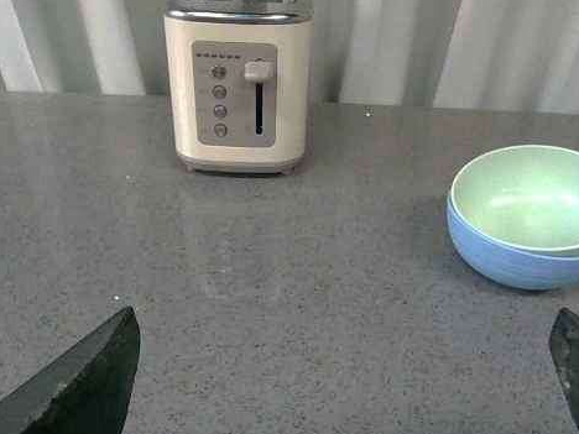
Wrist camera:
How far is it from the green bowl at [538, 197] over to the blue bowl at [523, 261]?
~12.1 cm

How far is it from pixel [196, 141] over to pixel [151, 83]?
~32.4 cm

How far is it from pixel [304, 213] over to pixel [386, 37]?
~36.8 cm

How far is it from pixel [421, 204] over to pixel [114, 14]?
~52.2 cm

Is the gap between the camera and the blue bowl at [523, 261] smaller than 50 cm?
Yes

